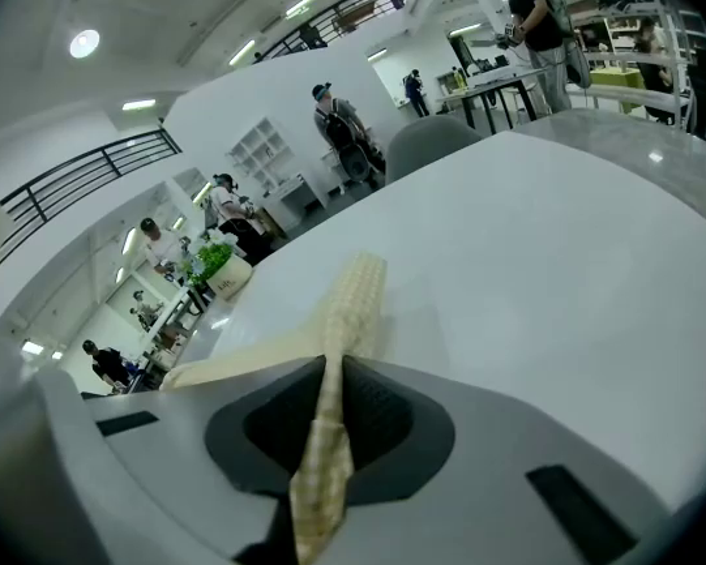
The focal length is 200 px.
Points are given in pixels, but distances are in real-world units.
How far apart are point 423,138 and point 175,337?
549.0 cm

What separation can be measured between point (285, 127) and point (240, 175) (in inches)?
50.43

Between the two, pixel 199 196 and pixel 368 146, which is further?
pixel 199 196

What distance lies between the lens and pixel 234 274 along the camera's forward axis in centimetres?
47.8

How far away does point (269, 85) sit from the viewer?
2153 mm

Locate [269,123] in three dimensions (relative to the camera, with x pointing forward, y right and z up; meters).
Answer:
(2.549, -1.402, 2.709)

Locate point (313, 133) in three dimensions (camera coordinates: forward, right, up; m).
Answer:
(2.770, -0.641, 2.540)

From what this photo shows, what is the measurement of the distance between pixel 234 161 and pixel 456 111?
5.374 m

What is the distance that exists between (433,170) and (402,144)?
31.4 centimetres

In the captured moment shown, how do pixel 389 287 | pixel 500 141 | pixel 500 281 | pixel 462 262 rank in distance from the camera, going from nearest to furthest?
1. pixel 500 281
2. pixel 462 262
3. pixel 389 287
4. pixel 500 141

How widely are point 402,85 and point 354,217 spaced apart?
6.191 m

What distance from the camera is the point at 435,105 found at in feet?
13.130

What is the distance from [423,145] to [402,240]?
1.674ft

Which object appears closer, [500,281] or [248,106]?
[500,281]

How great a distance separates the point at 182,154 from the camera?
277.4cm

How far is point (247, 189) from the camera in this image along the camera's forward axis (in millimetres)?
3326

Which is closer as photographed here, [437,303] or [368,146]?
[437,303]

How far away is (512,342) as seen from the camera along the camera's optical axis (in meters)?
0.121

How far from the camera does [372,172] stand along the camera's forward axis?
2.505m

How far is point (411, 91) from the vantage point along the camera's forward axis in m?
3.517

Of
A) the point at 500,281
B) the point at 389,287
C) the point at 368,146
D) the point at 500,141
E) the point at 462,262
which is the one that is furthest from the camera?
the point at 368,146

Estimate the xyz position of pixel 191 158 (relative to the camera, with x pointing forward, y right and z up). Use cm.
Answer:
(287.4, -340.6, 256.3)

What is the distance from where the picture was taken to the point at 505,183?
0.216 m
